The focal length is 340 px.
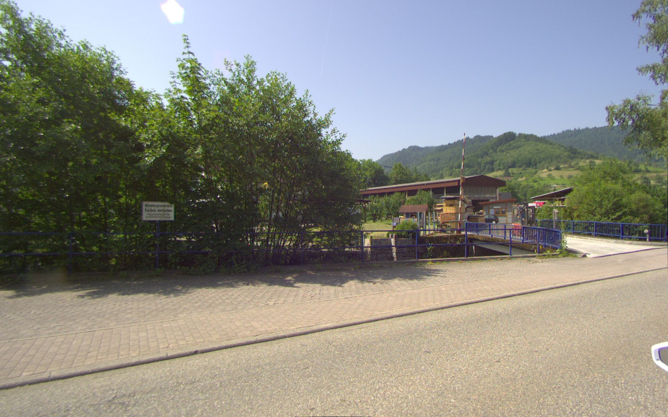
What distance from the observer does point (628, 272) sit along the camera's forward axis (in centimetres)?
931

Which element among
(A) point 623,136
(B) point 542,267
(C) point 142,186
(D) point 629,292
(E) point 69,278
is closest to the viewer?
(D) point 629,292

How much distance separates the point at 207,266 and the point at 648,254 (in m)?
16.4

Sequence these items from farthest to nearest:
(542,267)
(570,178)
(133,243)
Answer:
(570,178) → (542,267) → (133,243)

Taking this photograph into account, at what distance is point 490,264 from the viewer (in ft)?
35.7

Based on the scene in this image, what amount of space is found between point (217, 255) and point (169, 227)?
88.2 inches

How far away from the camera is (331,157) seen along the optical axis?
406 inches

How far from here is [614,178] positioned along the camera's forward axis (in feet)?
111

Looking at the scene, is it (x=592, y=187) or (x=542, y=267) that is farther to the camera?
(x=592, y=187)

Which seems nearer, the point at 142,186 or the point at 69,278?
the point at 69,278

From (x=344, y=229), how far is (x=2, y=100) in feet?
29.5

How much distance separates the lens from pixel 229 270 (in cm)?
946

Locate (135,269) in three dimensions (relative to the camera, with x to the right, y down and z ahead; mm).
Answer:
(-5365, 1502, 9159)

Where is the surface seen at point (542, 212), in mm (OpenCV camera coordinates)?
(17454, 147, 29013)

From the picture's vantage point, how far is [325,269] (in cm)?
983

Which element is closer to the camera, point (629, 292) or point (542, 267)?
point (629, 292)

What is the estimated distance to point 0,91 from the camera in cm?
722

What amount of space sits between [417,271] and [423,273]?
0.37 metres

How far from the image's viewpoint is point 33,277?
8261mm

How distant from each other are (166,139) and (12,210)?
5.55m

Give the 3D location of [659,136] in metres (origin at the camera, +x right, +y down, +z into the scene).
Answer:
(19.56, -4.37, 20.78)

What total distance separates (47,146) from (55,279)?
119 inches

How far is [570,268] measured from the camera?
1000 cm
